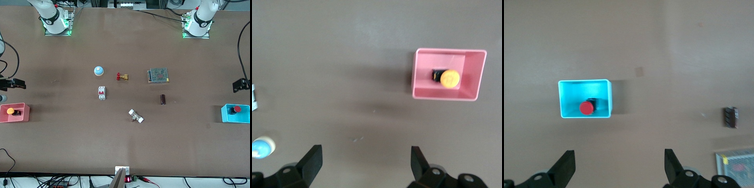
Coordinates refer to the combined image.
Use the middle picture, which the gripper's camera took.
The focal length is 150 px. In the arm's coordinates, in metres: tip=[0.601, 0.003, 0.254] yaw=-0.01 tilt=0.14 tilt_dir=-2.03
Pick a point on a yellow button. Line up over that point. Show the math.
Yellow button: pixel (449, 78)
Spot straight below the gripper: (378, 93)
Offset right in the picture ≈ 0.153 m
Offset up in the picture ≈ 0.053 m
Picture right, in the arm's axes = (cos(yaw), sin(yaw)) = (cos(-0.01), sin(-0.01)) = (1.000, -0.010)
Picture up, in the arm's axes = (-sin(yaw), cos(yaw)) = (0.010, 1.000)
Move = offset right · picture right + offset up · picture up = 0.153 · (1.000, -0.010) + 0.053 · (0.010, 1.000) = (0.154, 0.051) m
Target = tip + move = (0.601, 0.003) + (0.154, 0.051) = (0.755, 0.054) m
Distance to move = √(0.154² + 0.051²) = 0.162 m
Lined up to begin with (within 0.02 m)? 0.162 ≥ 0.02, so no
